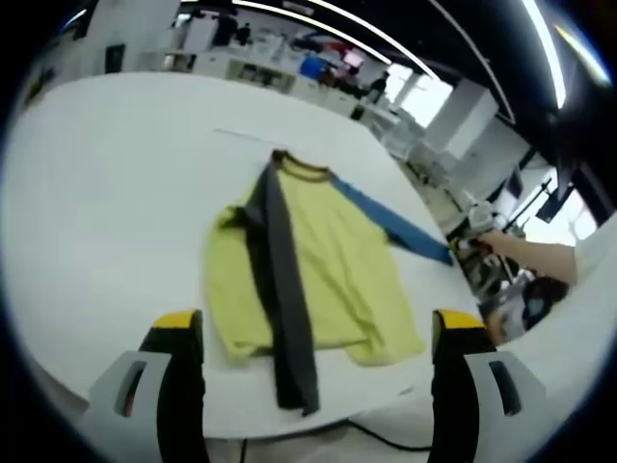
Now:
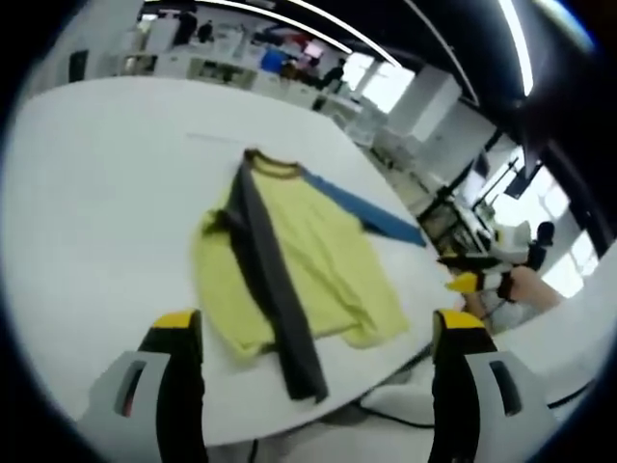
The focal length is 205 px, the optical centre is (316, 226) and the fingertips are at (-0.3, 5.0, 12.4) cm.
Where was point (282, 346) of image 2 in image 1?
[279, 351]
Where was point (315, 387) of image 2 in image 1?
[306, 399]
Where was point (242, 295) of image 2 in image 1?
[248, 295]
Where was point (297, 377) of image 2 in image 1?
[289, 385]
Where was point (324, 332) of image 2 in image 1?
[328, 343]
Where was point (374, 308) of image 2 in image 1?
[386, 324]
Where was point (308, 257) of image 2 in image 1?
[324, 263]
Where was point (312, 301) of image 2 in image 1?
[321, 309]
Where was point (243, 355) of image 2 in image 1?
[235, 354]
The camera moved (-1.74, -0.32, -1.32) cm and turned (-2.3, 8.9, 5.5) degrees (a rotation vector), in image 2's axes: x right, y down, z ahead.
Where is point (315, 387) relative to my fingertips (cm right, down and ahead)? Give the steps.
In image 1: (306, 399)
Lens distortion: too large to triangulate
Estimated depth ≈ 17.2 cm
Right of the camera ≈ -0.2 cm
Down from the camera ≈ 17.5 cm
Offset = (right, down, depth) − fingertips = (-0.2, 17.5, 17.2) − (-0.3, 5.0, 12.4) = (0.1, 12.5, 4.8) cm
Between the fingers? no
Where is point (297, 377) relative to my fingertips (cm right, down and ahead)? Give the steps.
In image 1: (289, 385)
Lens distortion: too large to triangulate
Estimated depth ≈ 18.1 cm
Right of the camera ≈ -2.1 cm
Down from the camera ≈ 16.7 cm
Offset = (right, down, depth) − fingertips = (-2.1, 16.7, 18.1) − (-0.3, 5.0, 12.4) = (-1.8, 11.7, 5.7) cm
Between the fingers? no
